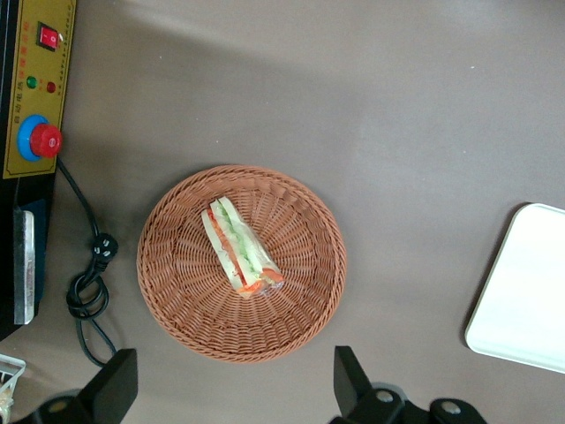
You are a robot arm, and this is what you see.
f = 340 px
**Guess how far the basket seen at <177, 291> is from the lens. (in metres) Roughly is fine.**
approximately 0.51 metres

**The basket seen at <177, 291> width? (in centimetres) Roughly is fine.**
approximately 29 centimetres

